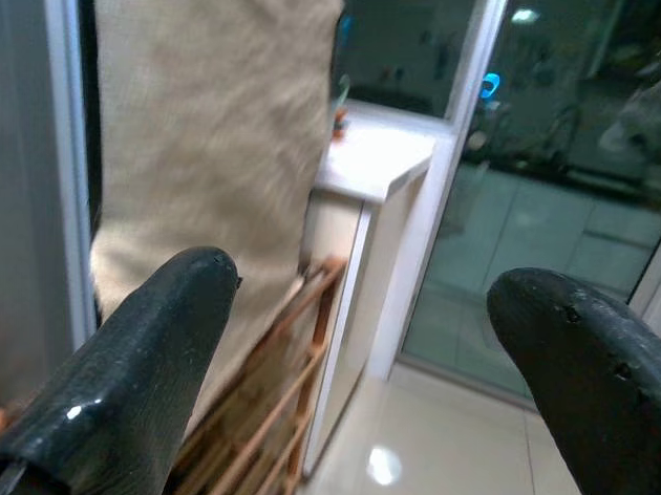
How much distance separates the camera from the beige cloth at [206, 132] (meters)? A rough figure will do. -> 0.30m
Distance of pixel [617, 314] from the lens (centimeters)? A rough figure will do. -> 6cm
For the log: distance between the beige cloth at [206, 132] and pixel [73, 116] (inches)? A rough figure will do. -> 3in
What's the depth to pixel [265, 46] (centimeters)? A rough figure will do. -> 33cm
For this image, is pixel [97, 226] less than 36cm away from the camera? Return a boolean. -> true
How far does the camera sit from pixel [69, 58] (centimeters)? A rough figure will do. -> 24cm
